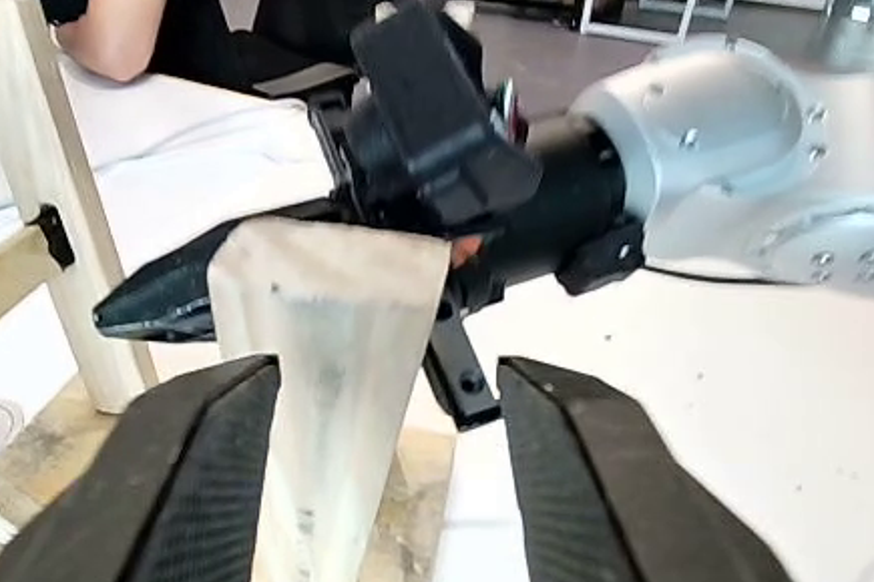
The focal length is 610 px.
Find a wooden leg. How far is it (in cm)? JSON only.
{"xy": [3, 37], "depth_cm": 21.8}
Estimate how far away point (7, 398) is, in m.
0.389
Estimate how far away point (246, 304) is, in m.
0.143
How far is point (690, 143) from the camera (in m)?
0.185
